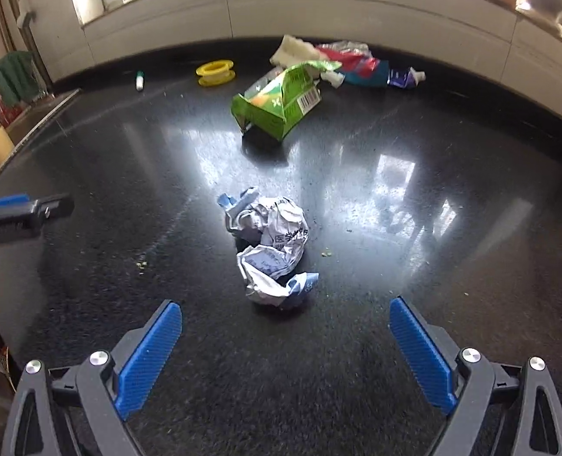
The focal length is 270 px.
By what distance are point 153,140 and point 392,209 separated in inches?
9.85

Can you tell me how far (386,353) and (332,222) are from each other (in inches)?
3.67

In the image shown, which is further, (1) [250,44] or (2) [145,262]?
(1) [250,44]

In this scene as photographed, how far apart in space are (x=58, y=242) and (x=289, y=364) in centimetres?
23.3

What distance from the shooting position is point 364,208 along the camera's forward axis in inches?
7.29

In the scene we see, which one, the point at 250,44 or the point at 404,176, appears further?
the point at 250,44

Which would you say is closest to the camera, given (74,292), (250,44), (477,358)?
(477,358)

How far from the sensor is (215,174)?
21.8 cm

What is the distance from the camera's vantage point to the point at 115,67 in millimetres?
471

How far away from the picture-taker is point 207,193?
0.206 meters

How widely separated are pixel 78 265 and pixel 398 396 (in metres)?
0.245

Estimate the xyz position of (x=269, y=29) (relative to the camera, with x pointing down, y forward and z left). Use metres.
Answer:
(-0.321, 0.345, 0.021)

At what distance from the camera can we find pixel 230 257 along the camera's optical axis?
17.0 centimetres

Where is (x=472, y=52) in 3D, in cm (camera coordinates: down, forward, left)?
(-25.4, 24.6, -27.4)

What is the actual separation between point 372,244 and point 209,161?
154 millimetres

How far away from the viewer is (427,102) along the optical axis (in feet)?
0.912

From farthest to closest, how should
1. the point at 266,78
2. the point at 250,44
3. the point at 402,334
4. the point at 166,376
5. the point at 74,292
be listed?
the point at 250,44 > the point at 266,78 > the point at 74,292 > the point at 166,376 > the point at 402,334

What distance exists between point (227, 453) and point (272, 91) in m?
0.263

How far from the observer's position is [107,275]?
0.547 feet

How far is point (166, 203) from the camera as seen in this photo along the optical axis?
0.203 m

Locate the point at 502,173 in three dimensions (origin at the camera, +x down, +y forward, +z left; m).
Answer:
(-0.056, 0.200, -0.226)

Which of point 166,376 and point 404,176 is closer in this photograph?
point 166,376

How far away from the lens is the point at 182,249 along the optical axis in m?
0.176
